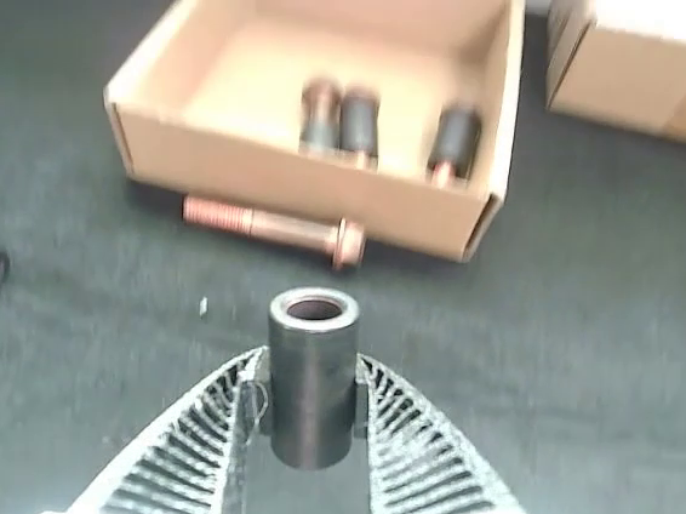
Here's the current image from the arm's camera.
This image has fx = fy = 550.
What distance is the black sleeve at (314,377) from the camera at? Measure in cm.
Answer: 11.2 cm or so.
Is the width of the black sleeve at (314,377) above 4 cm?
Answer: Nope.
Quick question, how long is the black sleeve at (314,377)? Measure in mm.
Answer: Best guess, 40 mm.
